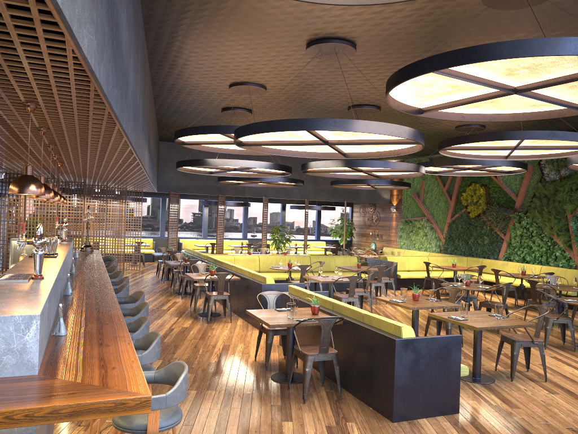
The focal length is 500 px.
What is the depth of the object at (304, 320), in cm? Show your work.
Edge pixels: (297, 321), (315, 319)
Physical span ≈ 20.9 cm
Apparent span = √((315 − 297)² + (321 − 319)²) = 18 px
Distance = focal length × physical span ÷ apparent span = 500 × 20.9 ÷ 18 = 580.6 cm
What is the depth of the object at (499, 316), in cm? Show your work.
Edge pixels: (488, 315), (509, 317)
Physical span ≈ 26.2 cm
Apparent span = √((509 − 488)² + (317 − 315)²) = 21 px
Distance = focal length × physical span ÷ apparent span = 500 × 26.2 ÷ 21 = 623.8 cm
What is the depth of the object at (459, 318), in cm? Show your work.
Edge pixels: (447, 316), (467, 320)
Physical span ≈ 25.0 cm
Apparent span = √((467 − 447)² + (320 − 316)²) = 20 px
Distance = focal length × physical span ÷ apparent span = 500 × 25.0 ÷ 20 = 625.0 cm
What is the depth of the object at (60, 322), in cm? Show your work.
Edge pixels: (62, 303), (54, 335)
Physical span ≈ 21.7 cm
Apparent span = √((62 − 54)² + (335 − 303)²) = 33 px
Distance = focal length × physical span ÷ apparent span = 500 × 21.7 ÷ 33 = 328.8 cm
